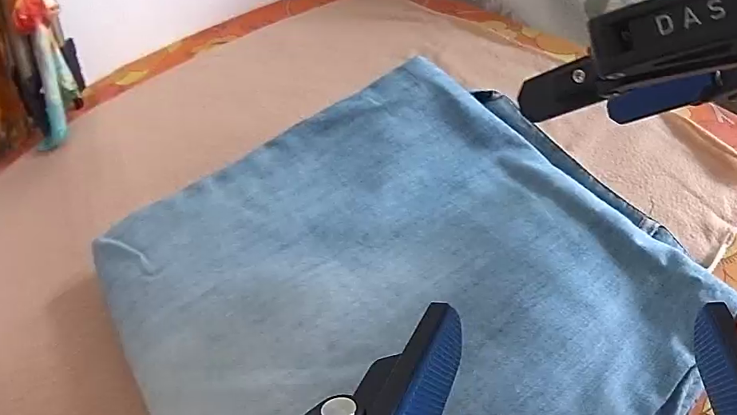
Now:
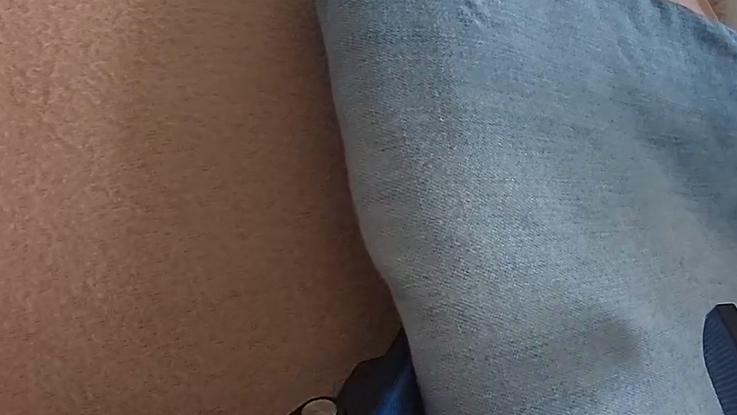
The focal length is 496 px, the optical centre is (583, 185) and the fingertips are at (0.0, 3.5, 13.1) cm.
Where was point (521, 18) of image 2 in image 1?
[172, 252]
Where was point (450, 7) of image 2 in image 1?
[137, 282]
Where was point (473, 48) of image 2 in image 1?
[149, 294]
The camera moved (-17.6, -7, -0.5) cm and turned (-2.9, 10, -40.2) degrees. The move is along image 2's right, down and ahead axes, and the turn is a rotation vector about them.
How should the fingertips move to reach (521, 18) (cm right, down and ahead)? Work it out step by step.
In image 1: (172, 252)
Lens distortion: too large to triangulate
Estimated depth ≈ 14.0 cm
Right of the camera ≈ -1.8 cm
Down from the camera ≈ -4.9 cm
From the fingertips = (right, down, depth) − fingertips = (-1.8, -4.9, 14.0) − (0.0, 3.5, 13.1) = (-1.8, -8.4, 0.9) cm
Between the fingers? no
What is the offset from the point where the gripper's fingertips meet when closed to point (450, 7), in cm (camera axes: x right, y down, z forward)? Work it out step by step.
In image 1: (137, 282)
Lens distortion: too large to triangulate
Estimated depth ≈ 12.1 cm
Right of the camera ≈ -3.5 cm
Down from the camera ≈ -4.7 cm
From the fingertips = (right, down, depth) − fingertips = (-3.5, -4.7, 12.1) − (0.0, 3.5, 13.1) = (-3.5, -8.2, -1.0) cm
Between the fingers? no
